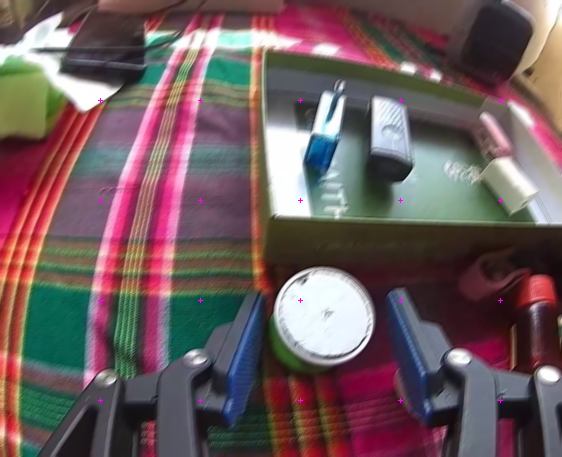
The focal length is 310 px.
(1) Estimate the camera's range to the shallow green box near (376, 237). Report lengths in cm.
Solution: ~12.7 cm
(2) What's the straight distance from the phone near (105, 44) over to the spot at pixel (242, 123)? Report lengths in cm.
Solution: ~15.9 cm
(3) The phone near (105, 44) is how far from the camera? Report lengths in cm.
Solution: ~20.6 cm
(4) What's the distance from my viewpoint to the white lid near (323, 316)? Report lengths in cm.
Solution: ~10.0 cm
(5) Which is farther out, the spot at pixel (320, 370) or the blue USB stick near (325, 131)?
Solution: the blue USB stick near (325, 131)
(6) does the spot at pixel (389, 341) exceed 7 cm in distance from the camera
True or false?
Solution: true
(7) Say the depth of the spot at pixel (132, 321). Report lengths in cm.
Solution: ~11.8 cm
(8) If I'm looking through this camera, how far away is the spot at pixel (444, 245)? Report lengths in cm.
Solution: ~13.7 cm
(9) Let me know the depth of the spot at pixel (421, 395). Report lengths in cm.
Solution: ~6.7 cm
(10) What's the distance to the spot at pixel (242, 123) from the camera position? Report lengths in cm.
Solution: ~19.6 cm
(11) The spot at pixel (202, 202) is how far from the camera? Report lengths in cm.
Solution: ~15.7 cm
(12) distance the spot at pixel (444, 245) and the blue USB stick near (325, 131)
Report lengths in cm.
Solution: ~8.9 cm
